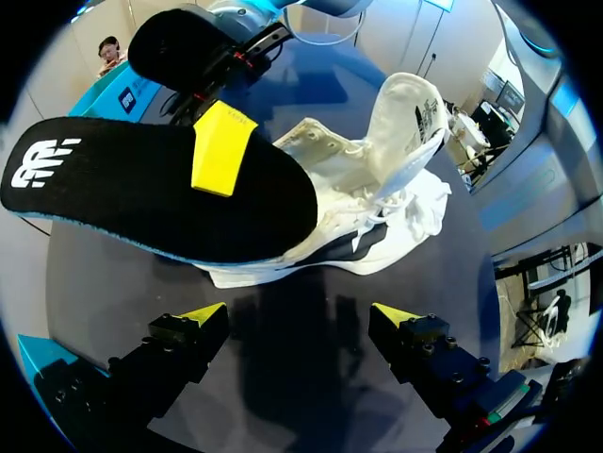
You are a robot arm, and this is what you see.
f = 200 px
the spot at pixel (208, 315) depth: 3.2 inches.
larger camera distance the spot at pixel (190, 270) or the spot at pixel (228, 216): The spot at pixel (190, 270).
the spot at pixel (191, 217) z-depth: 3.0 inches.
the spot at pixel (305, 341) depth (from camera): 7.1 inches.
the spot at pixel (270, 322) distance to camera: 7.3 inches.
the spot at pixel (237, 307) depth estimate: 7.4 inches.
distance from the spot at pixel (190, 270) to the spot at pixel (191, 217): 6.0 inches.
